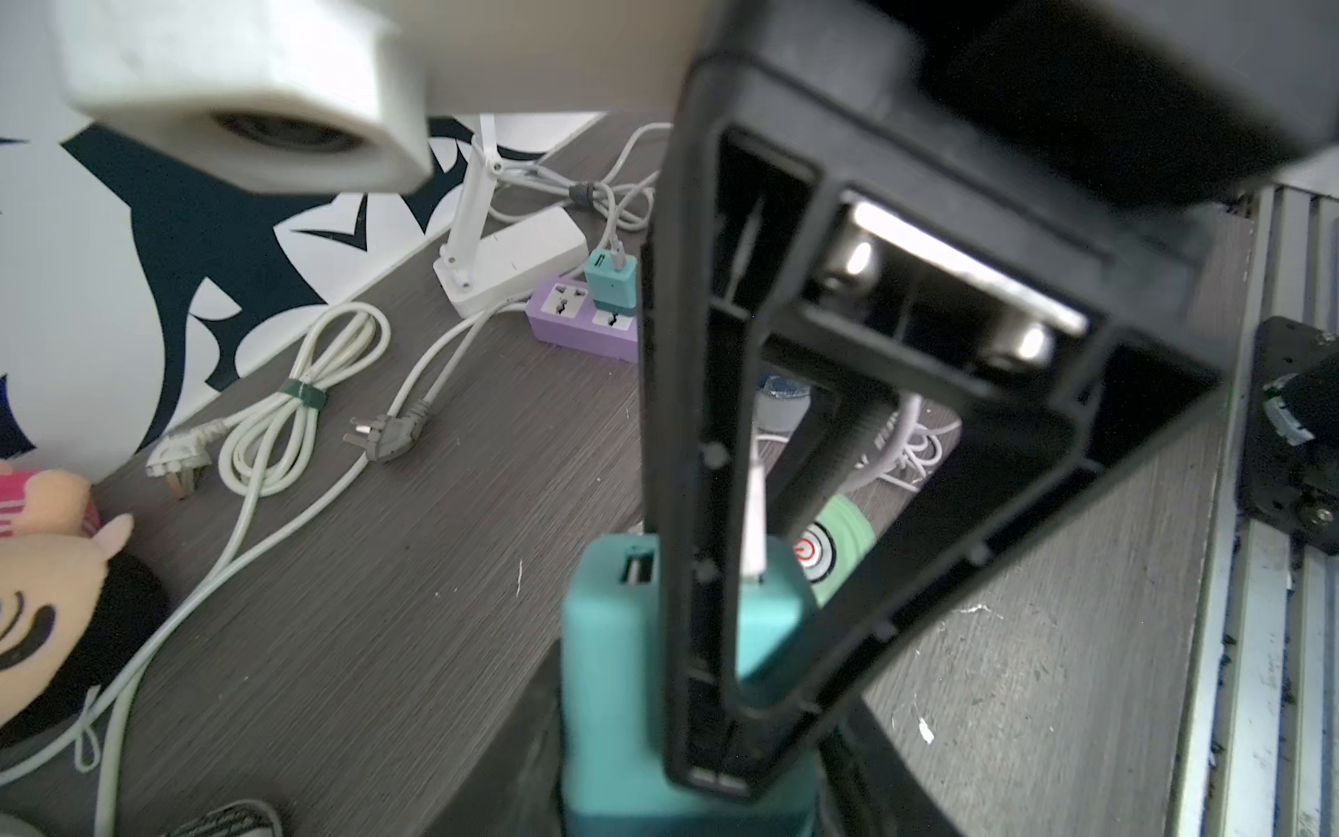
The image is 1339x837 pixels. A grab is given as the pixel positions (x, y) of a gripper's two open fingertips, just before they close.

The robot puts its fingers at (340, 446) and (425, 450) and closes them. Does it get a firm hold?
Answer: Yes

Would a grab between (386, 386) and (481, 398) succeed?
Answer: No

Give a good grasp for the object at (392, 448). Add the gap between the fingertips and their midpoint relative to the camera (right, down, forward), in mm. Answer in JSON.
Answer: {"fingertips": [[378, 480], [402, 405]], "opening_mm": 65, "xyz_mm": [-237, 29, 380]}

